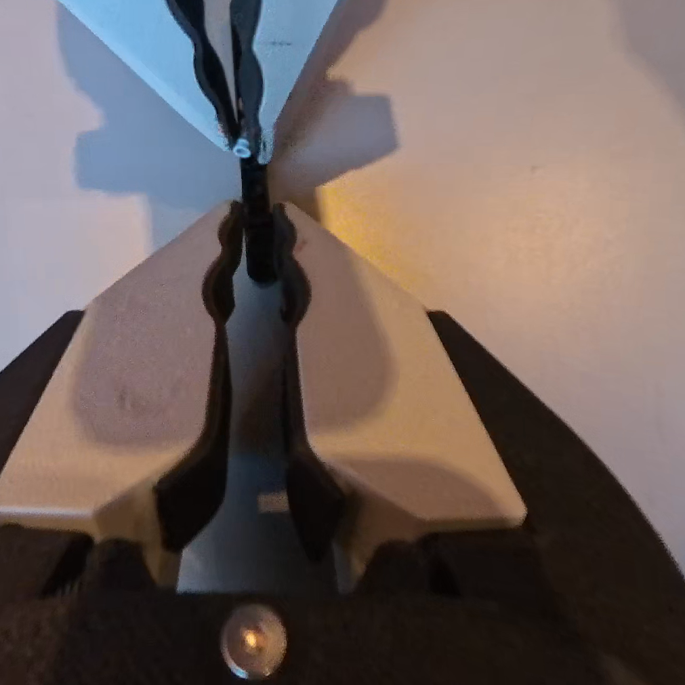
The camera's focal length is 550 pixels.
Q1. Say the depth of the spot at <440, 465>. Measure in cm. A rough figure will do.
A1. The camera is 8 centimetres from the spot at <440, 465>.

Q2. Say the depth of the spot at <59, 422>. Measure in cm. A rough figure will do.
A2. The camera is 7 centimetres from the spot at <59, 422>.

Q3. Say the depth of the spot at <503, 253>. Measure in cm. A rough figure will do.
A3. The camera is 15 centimetres from the spot at <503, 253>.

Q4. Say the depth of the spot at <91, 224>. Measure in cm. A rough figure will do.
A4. The camera is 14 centimetres from the spot at <91, 224>.

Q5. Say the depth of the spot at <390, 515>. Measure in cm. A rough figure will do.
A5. The camera is 7 centimetres from the spot at <390, 515>.

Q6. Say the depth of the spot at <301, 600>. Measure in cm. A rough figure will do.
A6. The camera is 6 centimetres from the spot at <301, 600>.

